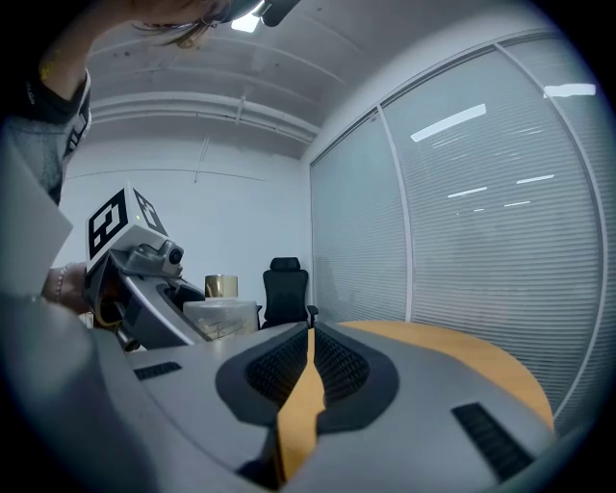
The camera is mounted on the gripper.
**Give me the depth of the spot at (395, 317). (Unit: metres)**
0.83 m

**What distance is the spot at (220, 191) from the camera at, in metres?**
1.45 m

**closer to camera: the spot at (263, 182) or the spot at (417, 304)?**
the spot at (417, 304)

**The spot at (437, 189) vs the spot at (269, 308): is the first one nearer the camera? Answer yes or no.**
yes

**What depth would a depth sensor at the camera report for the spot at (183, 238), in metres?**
1.24 m

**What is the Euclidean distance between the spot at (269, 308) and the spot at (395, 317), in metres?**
1.24 m

